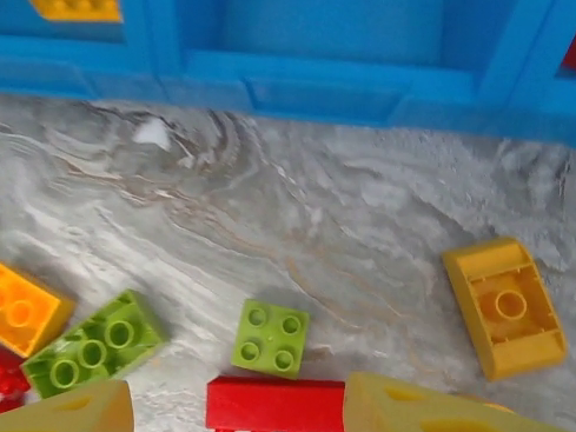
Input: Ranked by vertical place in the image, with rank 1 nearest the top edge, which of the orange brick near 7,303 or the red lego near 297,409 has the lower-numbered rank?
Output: The orange brick
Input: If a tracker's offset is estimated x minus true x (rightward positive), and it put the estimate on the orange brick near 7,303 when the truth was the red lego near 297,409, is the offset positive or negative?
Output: Negative
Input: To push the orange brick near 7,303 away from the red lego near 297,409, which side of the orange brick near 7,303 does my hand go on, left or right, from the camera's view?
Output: Right
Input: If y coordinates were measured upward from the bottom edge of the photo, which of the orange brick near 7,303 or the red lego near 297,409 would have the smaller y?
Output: The red lego
